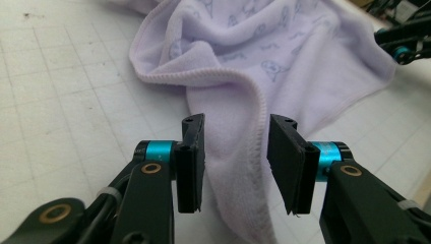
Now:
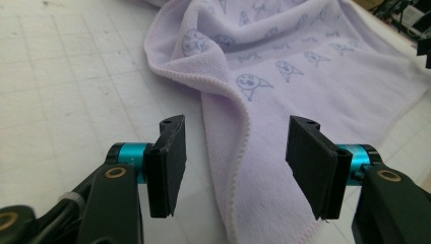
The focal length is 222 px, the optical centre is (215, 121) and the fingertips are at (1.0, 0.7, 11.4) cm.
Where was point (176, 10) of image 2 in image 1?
[161, 17]
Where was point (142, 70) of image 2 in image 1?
[128, 82]
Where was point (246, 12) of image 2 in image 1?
[235, 16]
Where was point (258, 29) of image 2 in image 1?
[246, 28]
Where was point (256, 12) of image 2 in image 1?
[246, 16]
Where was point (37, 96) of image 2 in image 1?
[15, 114]
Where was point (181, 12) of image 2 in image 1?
[166, 19]
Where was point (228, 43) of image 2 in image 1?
[215, 46]
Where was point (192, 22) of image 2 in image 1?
[177, 29]
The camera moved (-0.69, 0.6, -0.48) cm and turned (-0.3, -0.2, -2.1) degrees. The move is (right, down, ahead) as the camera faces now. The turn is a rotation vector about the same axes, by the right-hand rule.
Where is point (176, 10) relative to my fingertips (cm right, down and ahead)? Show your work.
In image 1: (161, 17)
Lens distortion: small
With the camera's turn undone = (161, 17) rotated by (0.3, 0.2, 2.1) degrees = (166, 14)
Shift in x = 166 − 176 = -10 px
Pixels from centre = 166 − 215 = -49 px
Depth = (focal length × move right − pixels from centre × move ahead) ÷ shift = (222 × (-0.69) − (-49) × (-0.48)) ÷ (-10) = (-153.18 − 23.52) ÷ (-10) = -176.7 ÷ (-10) = 17.7 cm
Right of the camera = (x − centre x) × depth ÷ focal length = (176 − 215) × 17.7 ÷ 222 = -3.1 cm
Down from the camera = (y − centre y) × depth ÷ focal length = (10 − 121) × 17.7 ÷ 222 = -8.8 cm
From the fingertips = (right, down, depth) − fingertips = (-3.1, -8.8, 17.7) − (1.0, 0.7, 11.4) = (-4.1, -9.5, 6.3) cm
Between the fingers? no
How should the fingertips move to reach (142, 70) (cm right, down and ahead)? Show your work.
In image 1: (128, 82)
Lens distortion: small
With the camera's turn undone = (128, 82) rotated by (0.3, 0.2, 2.1) degrees = (130, 78)
Shift in x = 130 − 142 = -12 px
Pixels from centre = 130 − 215 = -85 px
Depth = (focal length × move right − pixels from centre × move ahead) ÷ shift = (222 × (-0.69) − (-85) × (-0.48)) ÷ (-12) = (-153.18 − 40.8) ÷ (-12) = -193.98 ÷ (-12) = 16.2 cm
Right of the camera = (x − centre x) × depth ÷ focal length = (142 − 215) × 16.2 ÷ 222 = -5.3 cm
Down from the camera = (y − centre y) × depth ÷ focal length = (70 − 121) × 16.2 ÷ 222 = -3.7 cm
From the fingertips = (right, down, depth) − fingertips = (-5.3, -3.7, 16.2) − (1.0, 0.7, 11.4) = (-6.3, -4.4, 4.8) cm
Between the fingers? no
